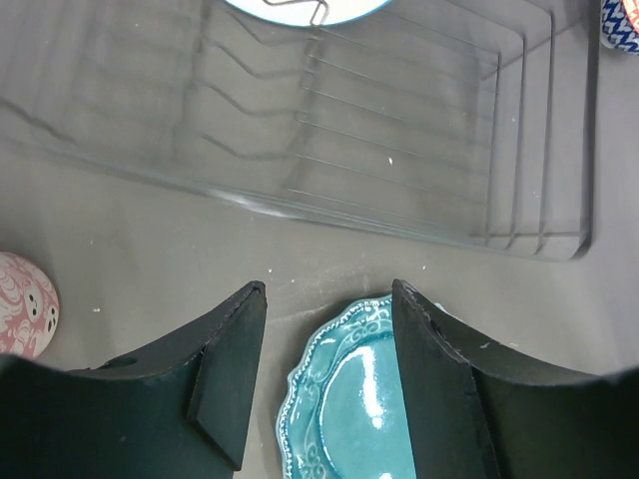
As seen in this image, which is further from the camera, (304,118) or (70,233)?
(304,118)

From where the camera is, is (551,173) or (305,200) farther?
(551,173)

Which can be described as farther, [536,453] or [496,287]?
[496,287]

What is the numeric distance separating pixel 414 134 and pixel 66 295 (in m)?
0.328

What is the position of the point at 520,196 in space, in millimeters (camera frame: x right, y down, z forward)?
(213, -48, 422)

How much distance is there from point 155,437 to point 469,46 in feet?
1.545

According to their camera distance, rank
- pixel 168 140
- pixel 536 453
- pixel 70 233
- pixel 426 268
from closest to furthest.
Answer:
pixel 536 453, pixel 70 233, pixel 168 140, pixel 426 268

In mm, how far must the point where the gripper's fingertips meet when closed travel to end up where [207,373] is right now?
73

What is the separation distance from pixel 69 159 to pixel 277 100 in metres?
0.169

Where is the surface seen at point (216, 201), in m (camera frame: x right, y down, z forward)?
(-0.088, -0.032, 0.316)

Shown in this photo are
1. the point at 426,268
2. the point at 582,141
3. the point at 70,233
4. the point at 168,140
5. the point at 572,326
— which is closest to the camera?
the point at 70,233

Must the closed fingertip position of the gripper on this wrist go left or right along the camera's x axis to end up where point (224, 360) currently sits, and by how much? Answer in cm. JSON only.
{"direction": "left", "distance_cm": 2.5}

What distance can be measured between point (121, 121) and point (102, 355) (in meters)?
0.176

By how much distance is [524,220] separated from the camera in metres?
0.420

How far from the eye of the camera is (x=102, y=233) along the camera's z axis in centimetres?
28.6

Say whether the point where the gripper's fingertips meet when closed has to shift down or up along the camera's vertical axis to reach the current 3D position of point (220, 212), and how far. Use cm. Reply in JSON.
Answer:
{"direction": "up", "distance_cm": 4.2}

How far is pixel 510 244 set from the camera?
0.410 metres

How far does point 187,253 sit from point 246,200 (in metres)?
0.064

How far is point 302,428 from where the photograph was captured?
0.981ft

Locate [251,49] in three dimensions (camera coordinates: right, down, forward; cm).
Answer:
(-6.4, -16.7, 33.8)

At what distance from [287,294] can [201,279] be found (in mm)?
70

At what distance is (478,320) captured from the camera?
388 mm

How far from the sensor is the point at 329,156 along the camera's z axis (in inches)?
13.88

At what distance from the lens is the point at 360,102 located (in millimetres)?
368

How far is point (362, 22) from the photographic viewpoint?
1.243 ft

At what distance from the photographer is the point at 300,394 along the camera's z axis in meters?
0.300

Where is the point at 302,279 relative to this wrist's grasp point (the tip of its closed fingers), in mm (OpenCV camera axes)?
(-20, 15, 183)
